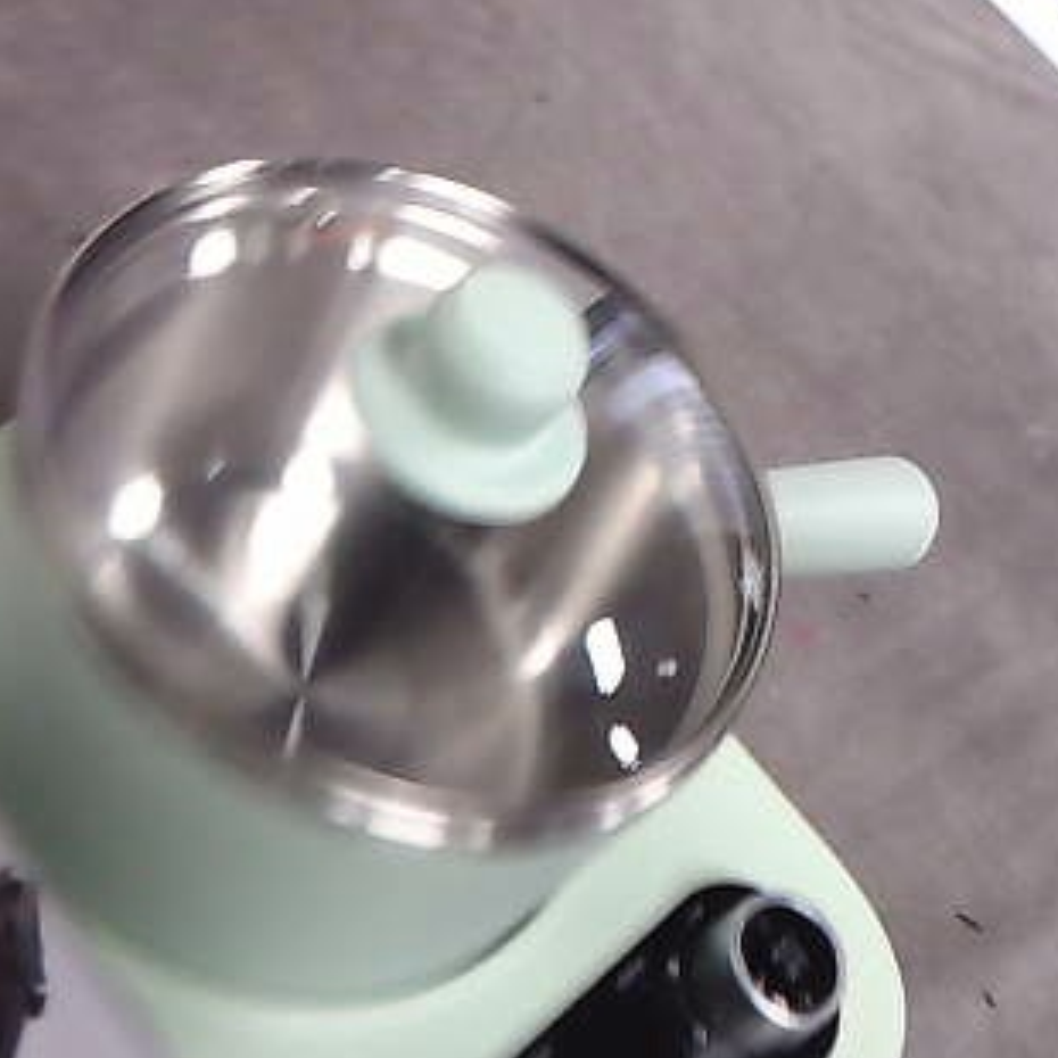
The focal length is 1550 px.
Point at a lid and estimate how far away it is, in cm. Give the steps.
Location: (390, 489)
Endpoints: (70, 272), (721, 728)
Span in the image = sqrt((721 - 70)**2 + (728 - 272)**2) = 795 px
True span ~ 15.4 cm
Depth = focal length * true span / span in the image = 1550 * 15.4 / 795 = 30.0 cm
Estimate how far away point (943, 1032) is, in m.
0.47
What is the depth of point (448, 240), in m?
0.34
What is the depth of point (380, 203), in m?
0.34
